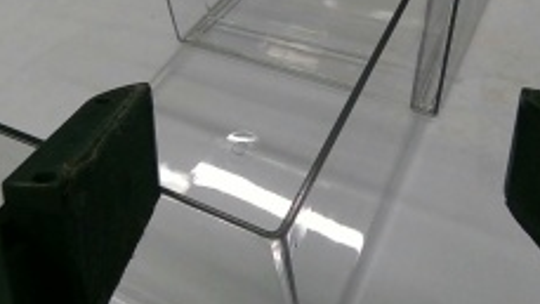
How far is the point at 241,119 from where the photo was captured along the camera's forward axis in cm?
25.7

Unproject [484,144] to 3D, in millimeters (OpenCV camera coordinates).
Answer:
(98, -3, 232)

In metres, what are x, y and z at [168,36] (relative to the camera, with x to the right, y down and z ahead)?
(-0.059, -0.067, 0.296)

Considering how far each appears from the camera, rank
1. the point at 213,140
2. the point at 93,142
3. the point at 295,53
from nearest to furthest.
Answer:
the point at 93,142 → the point at 213,140 → the point at 295,53

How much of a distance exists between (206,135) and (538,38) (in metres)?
0.190

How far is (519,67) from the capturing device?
26.1 cm

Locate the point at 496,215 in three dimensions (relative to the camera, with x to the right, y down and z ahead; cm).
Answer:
(9.2, 2.6, 20.8)

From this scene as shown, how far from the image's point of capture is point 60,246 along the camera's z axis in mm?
69

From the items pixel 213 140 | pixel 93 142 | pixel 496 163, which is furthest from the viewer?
pixel 213 140

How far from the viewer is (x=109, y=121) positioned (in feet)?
0.265

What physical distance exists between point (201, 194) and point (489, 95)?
0.149 metres

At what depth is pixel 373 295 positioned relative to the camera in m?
0.193

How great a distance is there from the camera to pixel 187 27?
30.2 cm

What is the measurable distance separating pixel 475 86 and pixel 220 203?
14.1 cm

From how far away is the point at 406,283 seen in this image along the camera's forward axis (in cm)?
19.5

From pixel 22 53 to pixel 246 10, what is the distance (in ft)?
0.413

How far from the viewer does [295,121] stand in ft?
0.829

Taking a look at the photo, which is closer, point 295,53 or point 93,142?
point 93,142

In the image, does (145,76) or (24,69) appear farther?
(145,76)

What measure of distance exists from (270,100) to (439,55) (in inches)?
3.52

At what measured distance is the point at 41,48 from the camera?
23.4cm

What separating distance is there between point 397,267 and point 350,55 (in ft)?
0.419

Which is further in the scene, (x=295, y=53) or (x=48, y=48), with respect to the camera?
(x=295, y=53)
